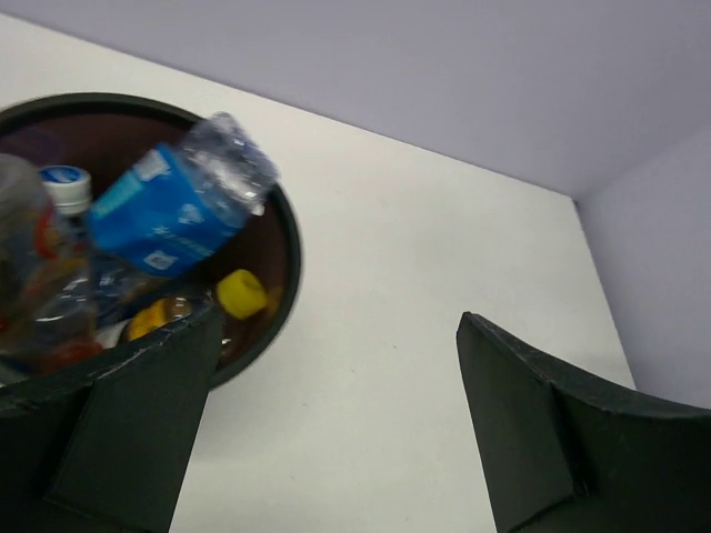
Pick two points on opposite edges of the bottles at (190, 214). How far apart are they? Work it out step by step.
Physical size: about 7.3 cm
Endpoints: (143, 157), (218, 247)
Size in pixels = sqrt((218 - 143)^2 + (247 - 157)^2) = 117 px
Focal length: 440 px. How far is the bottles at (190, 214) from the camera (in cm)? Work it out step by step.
Distance from the camera = focal length * physical size / size in pixels = 440 * 7.3 / 117 = 27.5 cm
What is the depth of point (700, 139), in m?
0.813
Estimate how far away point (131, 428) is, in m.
0.092
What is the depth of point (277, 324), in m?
0.268
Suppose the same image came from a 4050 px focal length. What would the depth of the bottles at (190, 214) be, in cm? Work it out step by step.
Distance from the camera = focal length * physical size / size in pixels = 4050 * 7.3 / 117 = 252.7 cm
